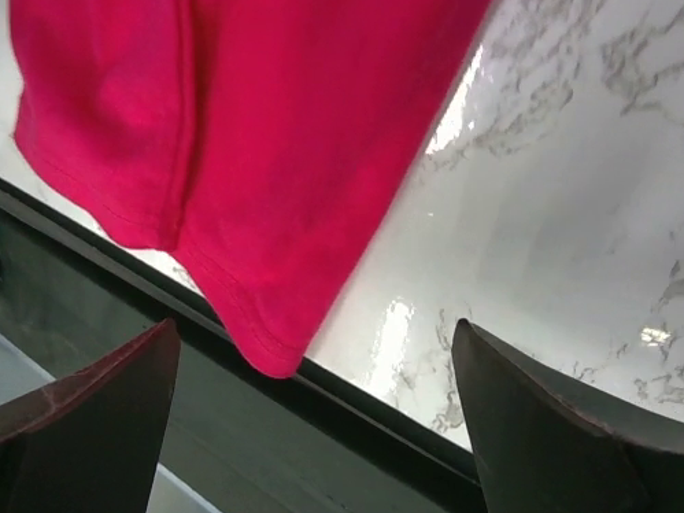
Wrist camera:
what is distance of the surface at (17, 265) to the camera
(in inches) around 13.4 inches
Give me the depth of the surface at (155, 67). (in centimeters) around 18.7 centimeters
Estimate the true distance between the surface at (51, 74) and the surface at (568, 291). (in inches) around 8.4 inches
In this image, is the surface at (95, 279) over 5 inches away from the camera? yes
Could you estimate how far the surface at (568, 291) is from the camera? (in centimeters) around 15.1 centimeters
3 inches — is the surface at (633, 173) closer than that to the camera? no
